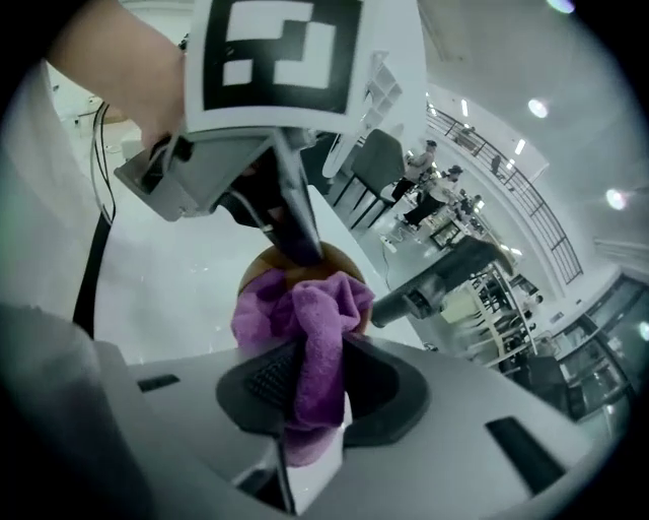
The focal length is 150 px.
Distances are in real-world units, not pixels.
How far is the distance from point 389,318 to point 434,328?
1.384 meters

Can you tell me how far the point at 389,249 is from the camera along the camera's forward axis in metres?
1.541

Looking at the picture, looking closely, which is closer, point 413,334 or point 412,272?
point 413,334

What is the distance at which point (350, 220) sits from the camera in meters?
1.456

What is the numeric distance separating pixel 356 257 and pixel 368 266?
0.030 meters

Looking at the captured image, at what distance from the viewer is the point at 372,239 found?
4.839 feet

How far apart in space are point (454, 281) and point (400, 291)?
2.80 inches

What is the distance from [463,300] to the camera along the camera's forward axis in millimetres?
1120

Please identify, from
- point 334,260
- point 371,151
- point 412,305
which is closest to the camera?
point 412,305

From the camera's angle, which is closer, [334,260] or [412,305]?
[412,305]

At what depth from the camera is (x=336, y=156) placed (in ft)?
3.440

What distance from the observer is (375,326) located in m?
0.214

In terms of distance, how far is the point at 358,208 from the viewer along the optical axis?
1.706 meters

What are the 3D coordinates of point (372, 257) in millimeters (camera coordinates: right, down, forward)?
(416, 6, 1279)

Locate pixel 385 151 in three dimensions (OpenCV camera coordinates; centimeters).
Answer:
(41.9, -71.5, 88.0)

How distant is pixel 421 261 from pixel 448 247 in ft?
8.274

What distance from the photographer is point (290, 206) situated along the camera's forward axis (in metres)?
0.082

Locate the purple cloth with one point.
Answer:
(304,325)
